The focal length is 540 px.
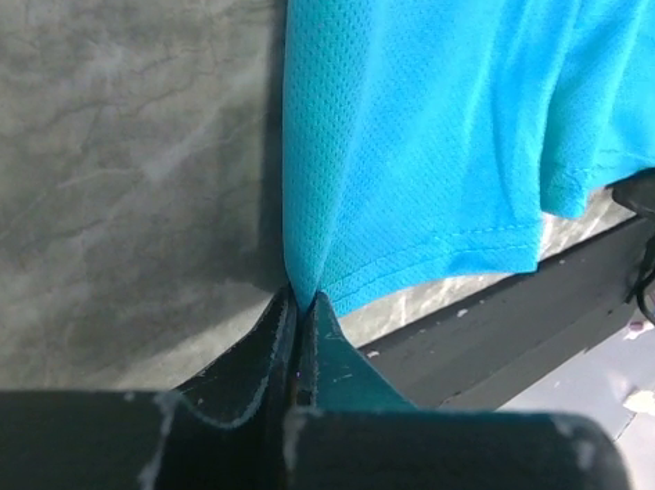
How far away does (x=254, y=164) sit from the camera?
12.7cm

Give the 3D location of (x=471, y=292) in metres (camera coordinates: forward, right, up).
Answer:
(0.239, 0.063, -0.021)

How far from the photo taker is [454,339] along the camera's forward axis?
0.823 feet

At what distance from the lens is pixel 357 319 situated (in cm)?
19.3

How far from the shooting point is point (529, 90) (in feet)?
0.515

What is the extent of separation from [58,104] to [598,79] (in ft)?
0.495

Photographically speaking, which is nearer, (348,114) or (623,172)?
(348,114)

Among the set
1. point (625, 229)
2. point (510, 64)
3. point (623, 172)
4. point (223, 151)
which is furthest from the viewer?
point (625, 229)

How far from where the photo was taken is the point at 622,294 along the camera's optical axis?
0.381 metres

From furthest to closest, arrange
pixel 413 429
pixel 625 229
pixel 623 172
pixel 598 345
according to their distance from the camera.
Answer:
pixel 598 345, pixel 625 229, pixel 623 172, pixel 413 429

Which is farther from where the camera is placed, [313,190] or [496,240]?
[496,240]

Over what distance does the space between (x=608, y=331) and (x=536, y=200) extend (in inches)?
11.79

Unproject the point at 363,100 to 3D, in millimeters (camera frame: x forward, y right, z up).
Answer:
(118, 8, 32)

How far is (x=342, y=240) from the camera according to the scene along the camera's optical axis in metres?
0.147

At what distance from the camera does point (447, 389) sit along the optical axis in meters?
0.275

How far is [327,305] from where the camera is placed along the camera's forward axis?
0.128m

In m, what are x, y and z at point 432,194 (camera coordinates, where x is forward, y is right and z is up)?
(0.155, 0.030, 0.014)

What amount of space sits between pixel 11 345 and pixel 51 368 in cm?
1.3

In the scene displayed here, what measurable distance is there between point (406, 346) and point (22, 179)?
0.165 meters

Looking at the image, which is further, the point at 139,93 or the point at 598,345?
the point at 598,345

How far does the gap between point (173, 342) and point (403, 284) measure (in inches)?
2.72

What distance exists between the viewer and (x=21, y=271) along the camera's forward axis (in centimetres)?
10.7

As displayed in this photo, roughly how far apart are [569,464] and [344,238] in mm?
117
